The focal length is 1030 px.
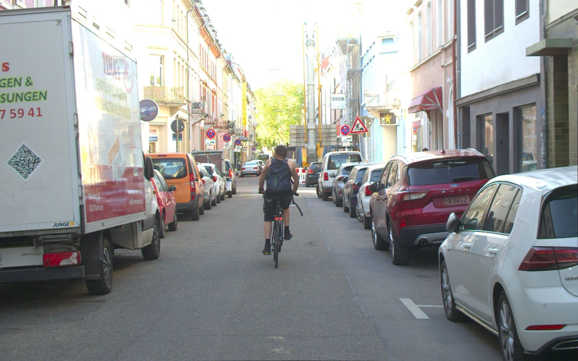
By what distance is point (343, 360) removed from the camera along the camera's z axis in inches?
314

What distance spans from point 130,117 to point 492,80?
16.6 m

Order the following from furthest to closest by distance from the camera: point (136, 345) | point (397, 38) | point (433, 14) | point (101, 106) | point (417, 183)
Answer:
point (397, 38)
point (433, 14)
point (417, 183)
point (101, 106)
point (136, 345)

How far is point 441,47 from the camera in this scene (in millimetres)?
38908

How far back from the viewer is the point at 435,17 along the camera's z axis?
3937 cm

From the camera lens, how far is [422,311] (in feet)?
35.3

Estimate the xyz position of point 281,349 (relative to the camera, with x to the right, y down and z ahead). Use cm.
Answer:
(-4, 140, 843)

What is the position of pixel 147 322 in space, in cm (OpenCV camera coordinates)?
(-138, 143, 1022)

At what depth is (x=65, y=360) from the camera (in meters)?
8.15

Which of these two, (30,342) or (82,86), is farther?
(82,86)

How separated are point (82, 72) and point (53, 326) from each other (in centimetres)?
267

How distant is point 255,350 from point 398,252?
7116 millimetres

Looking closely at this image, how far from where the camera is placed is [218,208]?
3226cm

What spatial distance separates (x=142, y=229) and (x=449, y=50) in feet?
73.4

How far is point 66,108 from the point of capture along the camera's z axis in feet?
35.5

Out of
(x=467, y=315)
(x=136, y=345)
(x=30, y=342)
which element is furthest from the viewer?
(x=467, y=315)

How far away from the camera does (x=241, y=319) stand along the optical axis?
395 inches

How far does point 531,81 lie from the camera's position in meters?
23.0

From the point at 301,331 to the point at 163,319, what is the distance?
65.0 inches

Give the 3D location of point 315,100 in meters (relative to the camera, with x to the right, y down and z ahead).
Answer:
(1.87, -5.11, 68.98)

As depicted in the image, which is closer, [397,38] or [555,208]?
[555,208]

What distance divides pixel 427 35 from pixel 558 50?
2197cm
